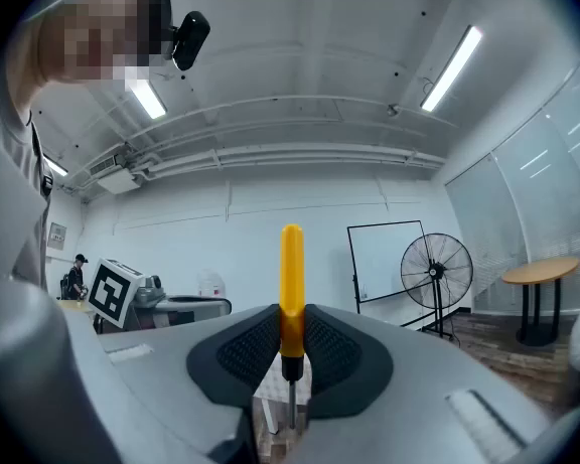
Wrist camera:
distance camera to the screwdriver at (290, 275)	10.9 cm
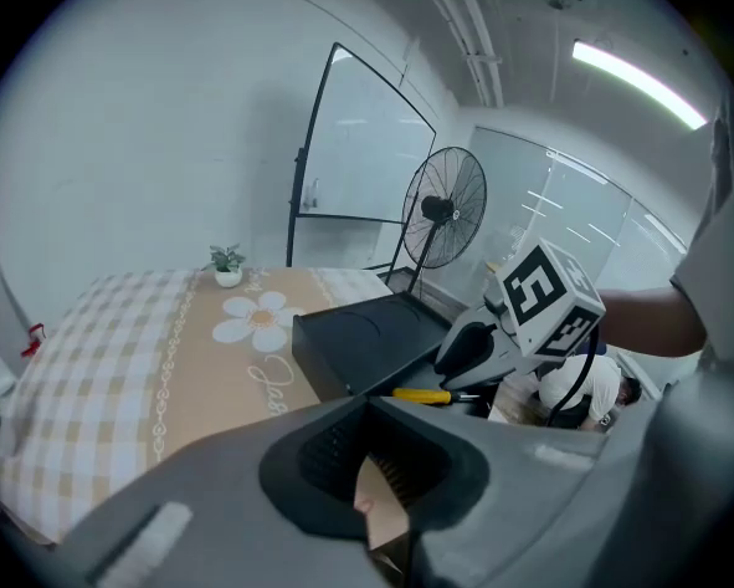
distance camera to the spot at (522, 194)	171.4 cm
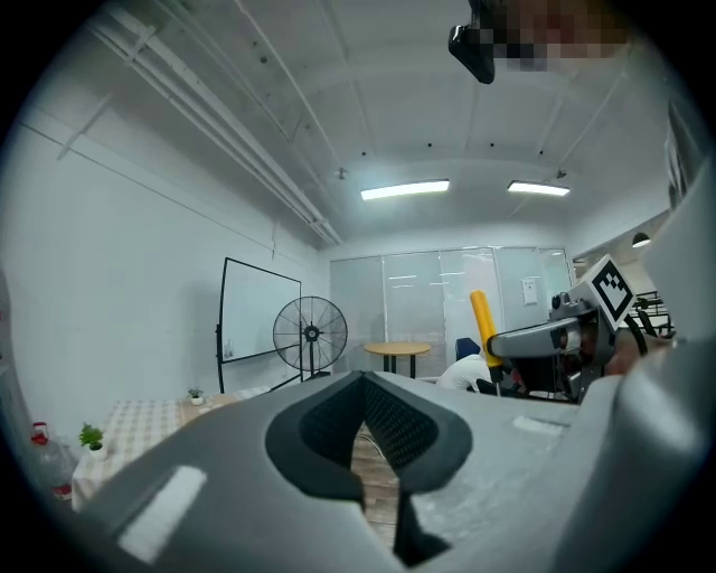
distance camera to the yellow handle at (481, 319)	17.4 cm
